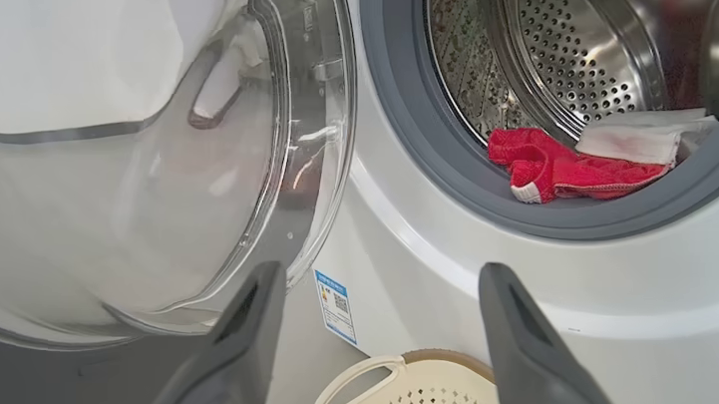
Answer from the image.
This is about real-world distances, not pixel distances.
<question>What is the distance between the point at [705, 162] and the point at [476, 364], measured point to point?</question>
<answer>11.3 in</answer>
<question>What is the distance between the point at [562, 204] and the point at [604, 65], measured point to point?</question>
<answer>13.0 in</answer>
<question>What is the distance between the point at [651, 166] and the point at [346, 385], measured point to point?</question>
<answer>13.6 in</answer>
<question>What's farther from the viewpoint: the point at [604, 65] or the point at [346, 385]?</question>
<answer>The point at [604, 65]</answer>
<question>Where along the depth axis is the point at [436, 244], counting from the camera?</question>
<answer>19.4 in</answer>
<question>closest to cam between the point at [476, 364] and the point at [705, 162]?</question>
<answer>The point at [705, 162]</answer>
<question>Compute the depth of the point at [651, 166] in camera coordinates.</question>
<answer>15.1 in</answer>
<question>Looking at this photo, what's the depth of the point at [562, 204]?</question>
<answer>16.0 in</answer>
